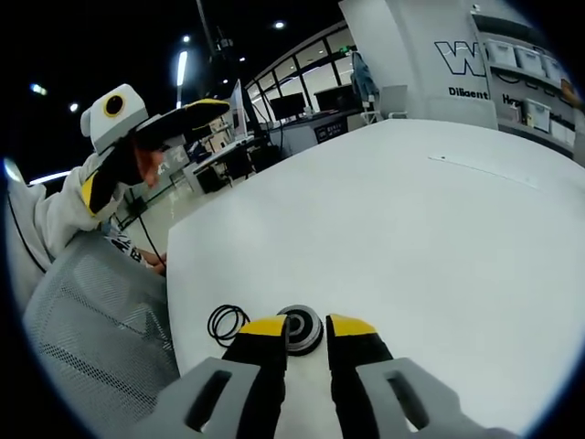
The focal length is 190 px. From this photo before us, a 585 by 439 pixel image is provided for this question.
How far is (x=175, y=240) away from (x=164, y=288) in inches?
6.67

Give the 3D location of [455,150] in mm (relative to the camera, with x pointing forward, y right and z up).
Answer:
(356, 400, 193)

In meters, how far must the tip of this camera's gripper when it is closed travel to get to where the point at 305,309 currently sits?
0.024

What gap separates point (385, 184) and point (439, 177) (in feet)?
0.354

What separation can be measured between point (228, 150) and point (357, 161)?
0.474m

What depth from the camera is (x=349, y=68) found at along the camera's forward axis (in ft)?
8.423

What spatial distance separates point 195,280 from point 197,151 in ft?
13.064

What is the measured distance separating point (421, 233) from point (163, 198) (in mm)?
5775

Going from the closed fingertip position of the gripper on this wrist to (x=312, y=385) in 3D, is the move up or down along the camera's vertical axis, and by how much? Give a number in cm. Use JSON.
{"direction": "down", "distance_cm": 5.7}

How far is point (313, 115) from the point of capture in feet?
7.672

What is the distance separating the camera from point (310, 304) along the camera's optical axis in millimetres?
172

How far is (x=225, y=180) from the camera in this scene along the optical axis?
3.674 m

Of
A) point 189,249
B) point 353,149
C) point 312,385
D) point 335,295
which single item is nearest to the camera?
point 312,385

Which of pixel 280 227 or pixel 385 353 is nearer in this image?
pixel 385 353

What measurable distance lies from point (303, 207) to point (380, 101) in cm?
233.2

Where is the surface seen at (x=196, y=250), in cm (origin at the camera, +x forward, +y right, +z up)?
(32.8, -20.0, -4.8)

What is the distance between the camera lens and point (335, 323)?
94 mm

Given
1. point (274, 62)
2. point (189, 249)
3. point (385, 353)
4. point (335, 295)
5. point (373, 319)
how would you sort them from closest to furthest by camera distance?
point (385, 353), point (373, 319), point (335, 295), point (189, 249), point (274, 62)

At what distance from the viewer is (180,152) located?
4374 millimetres

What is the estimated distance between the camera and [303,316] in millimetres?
143

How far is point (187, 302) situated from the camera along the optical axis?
0.218 metres

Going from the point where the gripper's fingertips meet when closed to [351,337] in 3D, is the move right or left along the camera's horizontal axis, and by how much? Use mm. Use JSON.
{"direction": "right", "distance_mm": 20}

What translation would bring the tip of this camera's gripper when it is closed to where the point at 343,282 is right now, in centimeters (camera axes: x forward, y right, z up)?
(5.7, 3.7, 0.5)

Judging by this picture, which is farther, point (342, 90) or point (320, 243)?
point (342, 90)

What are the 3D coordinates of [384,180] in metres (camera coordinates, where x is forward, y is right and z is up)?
(0.325, 0.152, 0.081)

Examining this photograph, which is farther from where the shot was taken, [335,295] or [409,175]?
[409,175]

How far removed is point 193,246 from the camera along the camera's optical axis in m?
0.343
